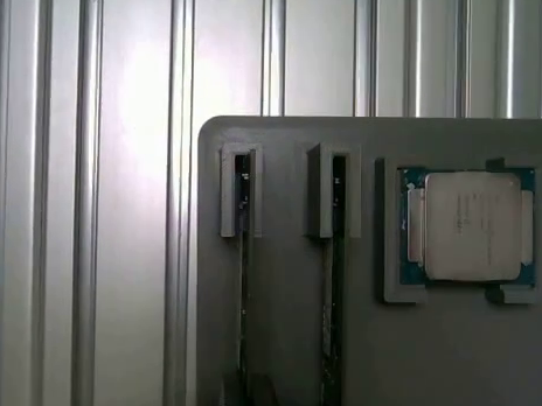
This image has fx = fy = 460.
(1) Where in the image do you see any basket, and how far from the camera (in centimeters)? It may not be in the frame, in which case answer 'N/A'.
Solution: N/A
(2) Point to a slim green ram stick, then give the depth in centimeters. It may not be in the frame, in which case answer 'N/A'.
Solution: <242, 280>, 19.0 cm
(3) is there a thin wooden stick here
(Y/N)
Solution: N.
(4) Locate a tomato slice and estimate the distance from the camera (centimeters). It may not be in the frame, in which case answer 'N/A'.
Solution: N/A
(5) Give a pixel on a grey plastic holder, and its distance along the optical axis in centimeters. It may not be in the frame, in which case answer 'N/A'.
Solution: <443, 396>, 18.9 cm
